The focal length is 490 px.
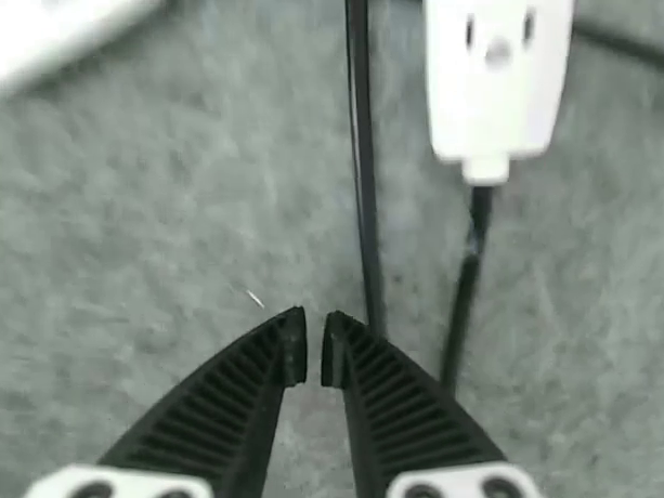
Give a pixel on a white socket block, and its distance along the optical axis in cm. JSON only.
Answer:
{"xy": [499, 74], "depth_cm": 10.9}

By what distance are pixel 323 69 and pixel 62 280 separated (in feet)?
0.289

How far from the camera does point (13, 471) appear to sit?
14.5cm

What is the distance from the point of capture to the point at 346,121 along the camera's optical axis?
13.0cm

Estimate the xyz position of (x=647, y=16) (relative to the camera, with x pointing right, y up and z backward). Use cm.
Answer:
(8.8, 6.5, -13.3)

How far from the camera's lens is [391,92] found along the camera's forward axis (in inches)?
5.09

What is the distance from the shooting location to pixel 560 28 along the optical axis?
4.17 inches

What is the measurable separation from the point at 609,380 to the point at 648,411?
23 millimetres

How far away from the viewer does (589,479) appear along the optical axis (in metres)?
0.175

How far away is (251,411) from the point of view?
0.094 metres

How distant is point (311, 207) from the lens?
135 mm

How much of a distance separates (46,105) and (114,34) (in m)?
0.024

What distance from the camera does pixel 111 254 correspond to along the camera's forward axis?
131 millimetres

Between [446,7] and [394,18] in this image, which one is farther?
[394,18]

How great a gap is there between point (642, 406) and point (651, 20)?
126 mm

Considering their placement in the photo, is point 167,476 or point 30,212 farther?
point 30,212

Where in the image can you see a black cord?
[361, 151]

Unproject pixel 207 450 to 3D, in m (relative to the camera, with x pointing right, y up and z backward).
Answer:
(-0.021, -0.034, -0.084)

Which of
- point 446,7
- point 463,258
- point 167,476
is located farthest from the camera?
point 463,258
